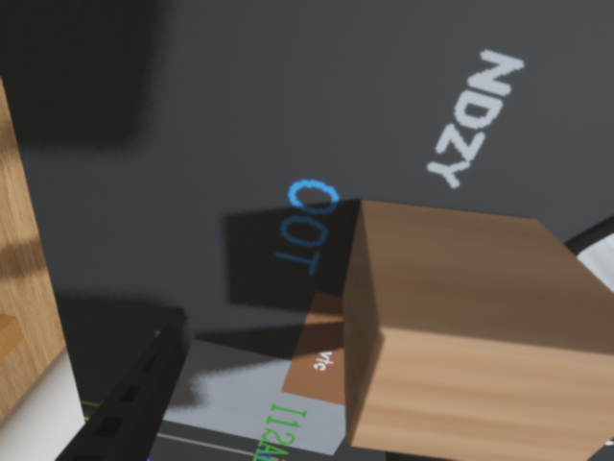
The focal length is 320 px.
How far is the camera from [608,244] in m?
0.07

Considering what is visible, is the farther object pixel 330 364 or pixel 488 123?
pixel 330 364

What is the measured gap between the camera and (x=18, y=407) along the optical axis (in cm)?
36.9

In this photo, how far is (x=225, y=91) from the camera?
66 millimetres

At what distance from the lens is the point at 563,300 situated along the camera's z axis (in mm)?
51

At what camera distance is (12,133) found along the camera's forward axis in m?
0.84

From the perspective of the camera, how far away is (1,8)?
0.06 meters

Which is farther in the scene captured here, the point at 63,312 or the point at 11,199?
the point at 11,199

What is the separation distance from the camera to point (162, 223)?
8.4cm

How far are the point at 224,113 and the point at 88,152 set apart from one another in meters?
0.04

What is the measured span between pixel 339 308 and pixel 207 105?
6.4 centimetres

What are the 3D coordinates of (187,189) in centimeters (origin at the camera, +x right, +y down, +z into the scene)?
(-2.9, -1.0, 7.8)

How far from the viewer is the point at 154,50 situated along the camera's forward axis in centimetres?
6.3

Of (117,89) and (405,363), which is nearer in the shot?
(405,363)

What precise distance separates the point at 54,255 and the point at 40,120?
0.04 m

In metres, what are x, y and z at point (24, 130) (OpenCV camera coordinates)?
(-0.065, -0.023, 0.074)

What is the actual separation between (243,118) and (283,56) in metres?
0.01
